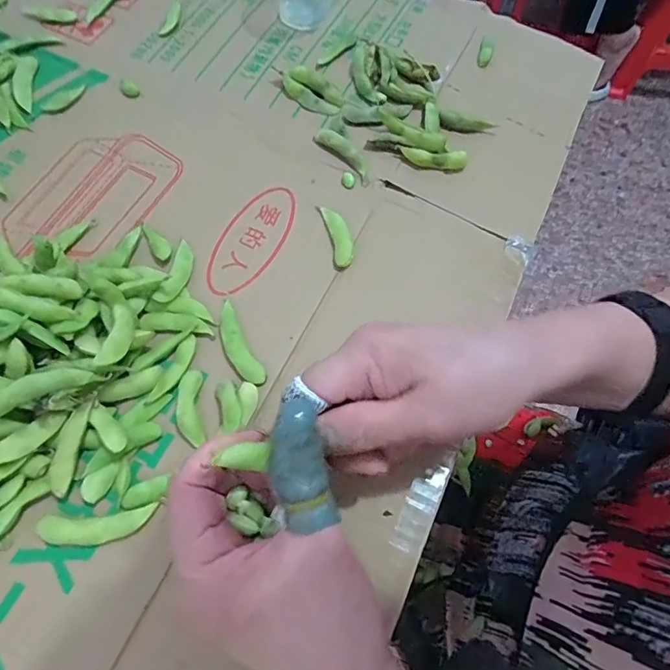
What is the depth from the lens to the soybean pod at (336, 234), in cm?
33.9
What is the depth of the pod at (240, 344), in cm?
30.3
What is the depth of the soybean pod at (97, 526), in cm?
25.6
